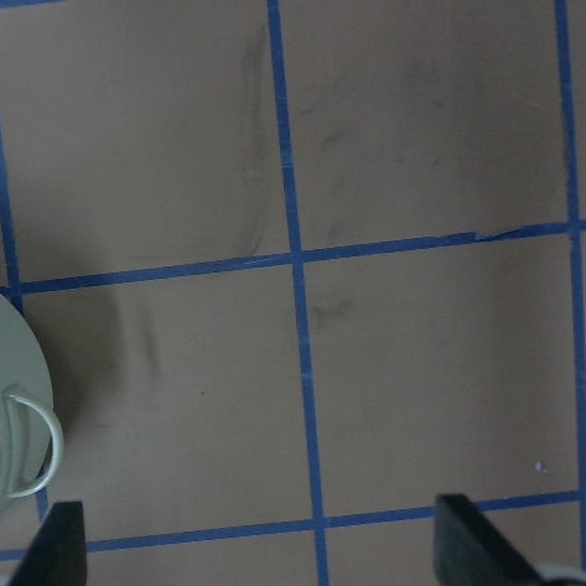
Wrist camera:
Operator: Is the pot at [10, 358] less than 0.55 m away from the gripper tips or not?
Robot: yes
